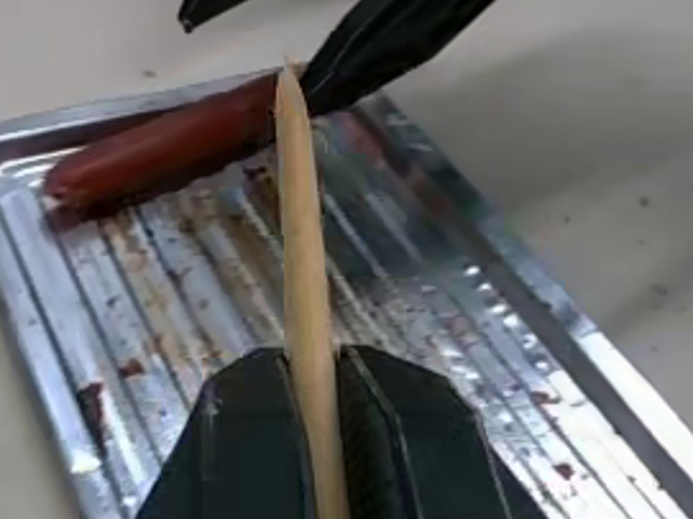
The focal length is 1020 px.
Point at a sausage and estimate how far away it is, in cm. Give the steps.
Pixel: (205, 136)
Edges: (153, 116), (181, 185)
Size in the image = √((181 - 153)² + (185 - 116)²) = 74 px
True size ≈ 2.0 cm
Distance = focal length · true size / size in the image = 1020 · 2.0 / 74 = 27.6 cm
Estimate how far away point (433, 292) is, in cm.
26.6
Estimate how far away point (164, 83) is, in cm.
32.1
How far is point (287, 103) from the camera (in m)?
0.153
